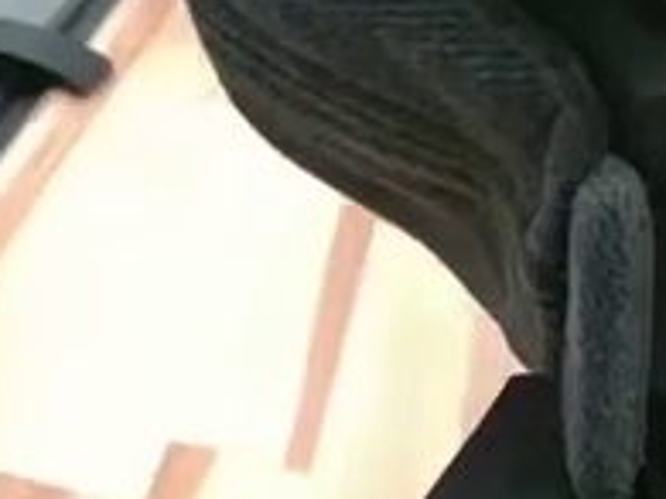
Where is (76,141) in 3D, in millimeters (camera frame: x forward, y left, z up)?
(444, 97, 42)

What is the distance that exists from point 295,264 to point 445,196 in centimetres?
31.3

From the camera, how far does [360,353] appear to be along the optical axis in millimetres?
386

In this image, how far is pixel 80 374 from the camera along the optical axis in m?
0.36

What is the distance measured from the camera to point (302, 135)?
0.350ft

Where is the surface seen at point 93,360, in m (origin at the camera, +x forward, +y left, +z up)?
(0.364, 0.074, -0.035)

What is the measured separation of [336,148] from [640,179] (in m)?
0.03

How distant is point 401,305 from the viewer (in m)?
0.41

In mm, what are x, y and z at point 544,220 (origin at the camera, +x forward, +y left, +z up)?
(86, -17, 2)

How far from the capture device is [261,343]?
1.248ft

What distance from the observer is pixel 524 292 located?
3.65 inches

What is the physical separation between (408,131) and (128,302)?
0.976 feet

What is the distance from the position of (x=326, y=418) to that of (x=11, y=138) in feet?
0.56

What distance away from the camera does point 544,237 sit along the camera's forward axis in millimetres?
86

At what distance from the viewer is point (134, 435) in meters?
0.34

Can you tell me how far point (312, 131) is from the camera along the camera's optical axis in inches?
4.16
